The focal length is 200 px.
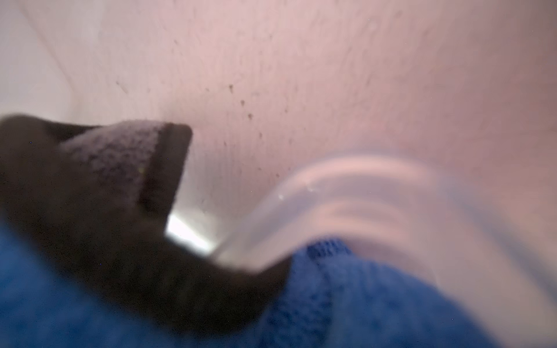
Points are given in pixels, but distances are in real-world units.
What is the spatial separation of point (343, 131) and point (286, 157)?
22 millimetres

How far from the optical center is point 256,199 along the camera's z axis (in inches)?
3.60

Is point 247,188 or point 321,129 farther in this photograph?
point 247,188

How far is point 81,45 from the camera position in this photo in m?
0.10

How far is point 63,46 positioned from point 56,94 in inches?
1.59

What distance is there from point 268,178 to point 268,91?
0.107 feet

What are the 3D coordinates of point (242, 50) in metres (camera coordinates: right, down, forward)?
(-0.009, -0.039, 0.065)

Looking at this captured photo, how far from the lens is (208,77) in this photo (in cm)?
7.5

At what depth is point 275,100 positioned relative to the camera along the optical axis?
0.222 ft

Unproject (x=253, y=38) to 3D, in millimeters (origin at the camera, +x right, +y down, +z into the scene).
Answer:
(-5, -40, 62)

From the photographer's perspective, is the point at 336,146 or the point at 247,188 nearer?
the point at 336,146

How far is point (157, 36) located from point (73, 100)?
0.09 meters

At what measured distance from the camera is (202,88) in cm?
7.8

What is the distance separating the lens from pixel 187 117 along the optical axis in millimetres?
88

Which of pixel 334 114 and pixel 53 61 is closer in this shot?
pixel 334 114

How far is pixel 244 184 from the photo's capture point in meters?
0.09

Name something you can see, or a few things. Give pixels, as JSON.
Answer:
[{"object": "small lunch box", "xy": [347, 195]}]

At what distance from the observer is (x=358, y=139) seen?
6.2 centimetres
